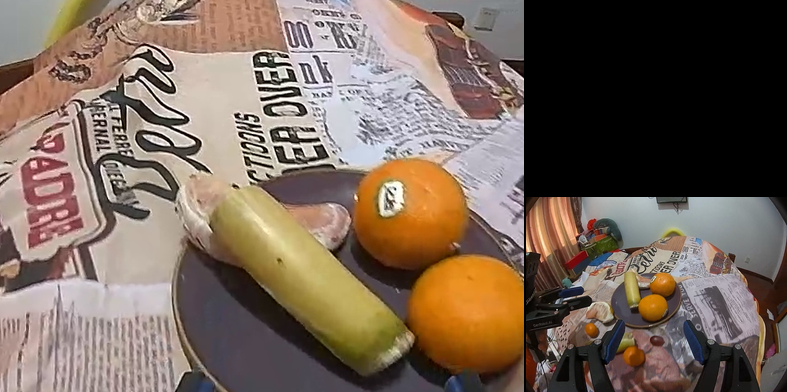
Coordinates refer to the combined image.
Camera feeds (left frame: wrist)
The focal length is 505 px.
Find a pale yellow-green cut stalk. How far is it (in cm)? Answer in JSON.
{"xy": [307, 285], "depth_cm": 23.4}
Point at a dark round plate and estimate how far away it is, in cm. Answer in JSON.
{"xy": [250, 375], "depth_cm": 22.7}
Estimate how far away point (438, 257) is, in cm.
27.7
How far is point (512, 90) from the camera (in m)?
0.545
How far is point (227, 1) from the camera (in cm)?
55.5
